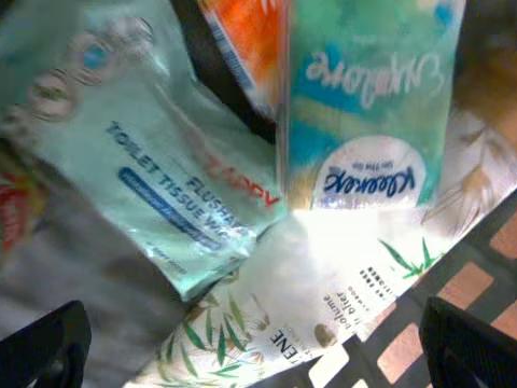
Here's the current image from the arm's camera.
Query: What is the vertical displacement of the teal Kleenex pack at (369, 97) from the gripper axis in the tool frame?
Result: Moving 2.1 in up aligns it.
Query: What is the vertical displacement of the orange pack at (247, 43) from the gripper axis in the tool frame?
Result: Moving 2.6 in up aligns it.
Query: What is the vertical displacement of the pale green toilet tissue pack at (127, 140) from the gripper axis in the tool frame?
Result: Moving 1.4 in up aligns it.
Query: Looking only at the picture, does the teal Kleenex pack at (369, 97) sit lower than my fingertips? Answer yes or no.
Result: No.
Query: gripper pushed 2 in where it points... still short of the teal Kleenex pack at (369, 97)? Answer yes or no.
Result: No.
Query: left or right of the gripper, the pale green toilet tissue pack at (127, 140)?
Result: That's left.
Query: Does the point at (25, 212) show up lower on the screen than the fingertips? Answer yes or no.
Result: No.
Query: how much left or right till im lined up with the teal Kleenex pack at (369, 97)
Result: 1.3 in to the right to line up with the teal Kleenex pack at (369, 97).
